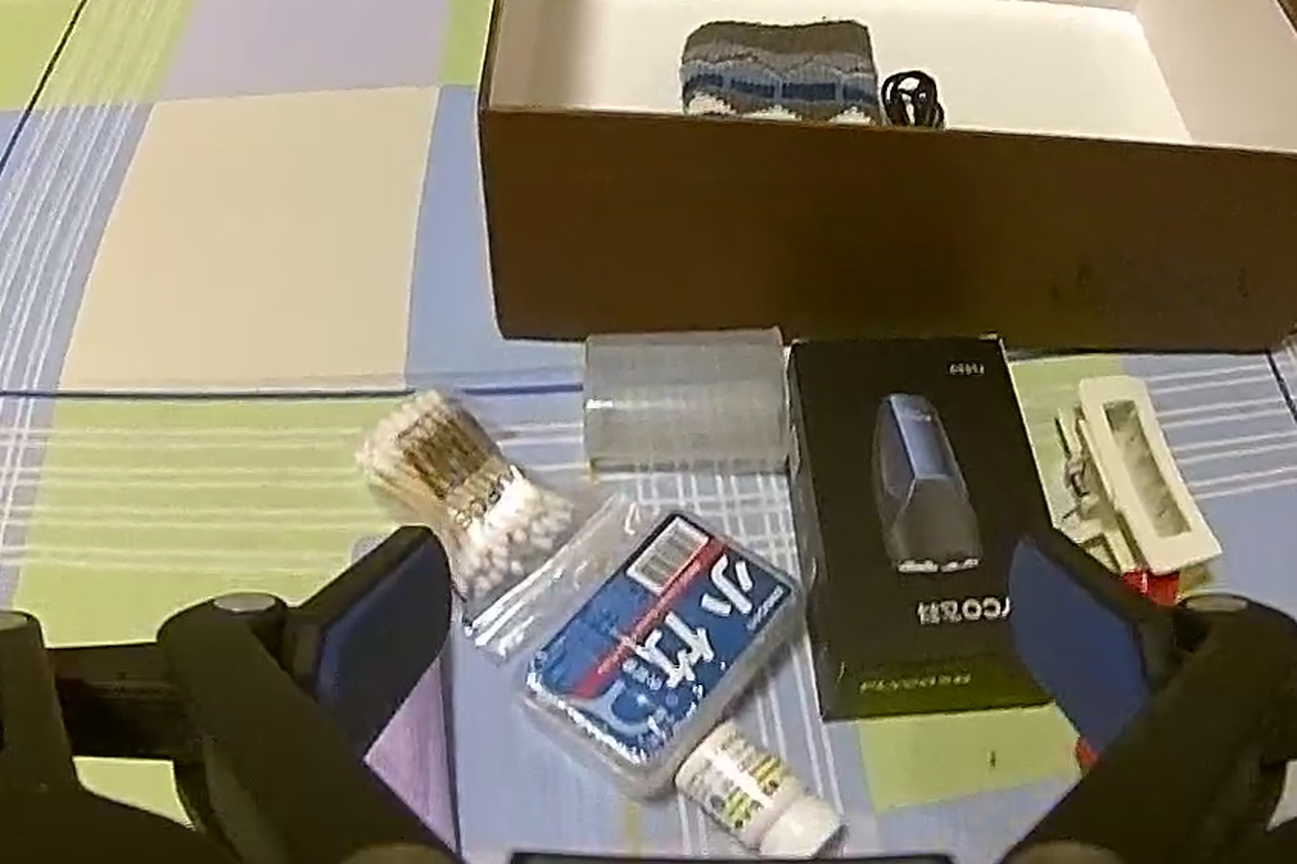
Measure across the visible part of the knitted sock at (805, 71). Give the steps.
Real size ≈ 9.0 cm
Opposite edges: (681, 71), (875, 71)
Size in the image = 875 − 681 = 194 px
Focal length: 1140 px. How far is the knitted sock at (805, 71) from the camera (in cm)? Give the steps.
Depth = focal length × real size ÷ size in the image = 1140 × 9.0 ÷ 194 = 52.9 cm
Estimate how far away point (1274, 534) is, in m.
0.410
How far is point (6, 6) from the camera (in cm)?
54.2
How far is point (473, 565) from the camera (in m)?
0.361
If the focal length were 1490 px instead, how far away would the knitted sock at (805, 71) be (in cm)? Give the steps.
Depth = focal length × real size ÷ size in the image = 1490 × 9.0 ÷ 194 = 69.1 cm
